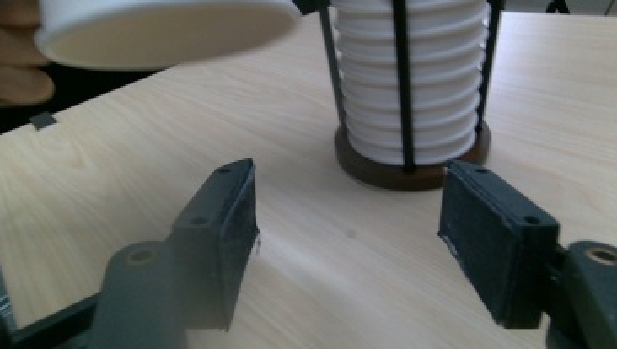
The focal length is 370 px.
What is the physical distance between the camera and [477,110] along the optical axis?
0.235 meters

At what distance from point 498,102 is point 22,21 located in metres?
0.309

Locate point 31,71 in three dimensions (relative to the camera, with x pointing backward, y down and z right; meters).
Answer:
(-0.162, -0.045, -0.122)

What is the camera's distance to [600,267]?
61 mm

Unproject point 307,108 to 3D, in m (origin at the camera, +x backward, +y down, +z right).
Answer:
(-0.342, -0.062, -0.001)

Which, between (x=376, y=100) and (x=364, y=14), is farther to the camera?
(x=376, y=100)

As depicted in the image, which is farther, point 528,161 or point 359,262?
point 528,161

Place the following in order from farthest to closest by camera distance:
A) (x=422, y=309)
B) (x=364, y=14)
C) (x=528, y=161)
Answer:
(x=528, y=161) > (x=364, y=14) > (x=422, y=309)

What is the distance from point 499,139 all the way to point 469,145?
0.043 meters

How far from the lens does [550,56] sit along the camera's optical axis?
349 millimetres

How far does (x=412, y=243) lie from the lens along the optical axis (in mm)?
193

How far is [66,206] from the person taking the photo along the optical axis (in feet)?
0.894

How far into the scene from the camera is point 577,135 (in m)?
0.243

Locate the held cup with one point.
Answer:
(164, 12)

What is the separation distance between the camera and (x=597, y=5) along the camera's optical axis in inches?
48.06

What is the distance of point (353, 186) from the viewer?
0.239m

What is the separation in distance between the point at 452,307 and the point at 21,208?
30.6 centimetres

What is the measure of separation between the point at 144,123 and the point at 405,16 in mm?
293
